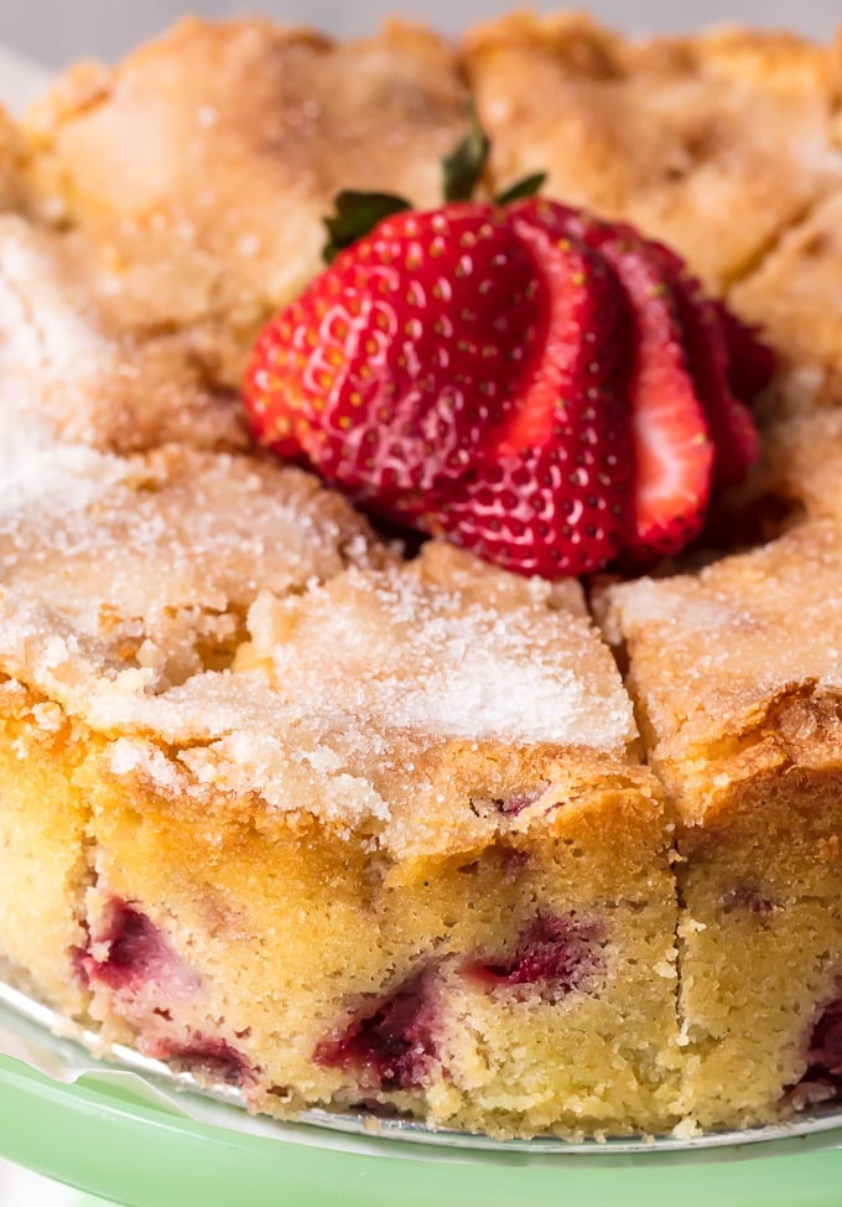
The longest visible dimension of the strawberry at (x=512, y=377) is 2.0 in.
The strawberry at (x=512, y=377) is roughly 1.4 in across.
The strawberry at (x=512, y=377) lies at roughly 9.3 in from the camera.
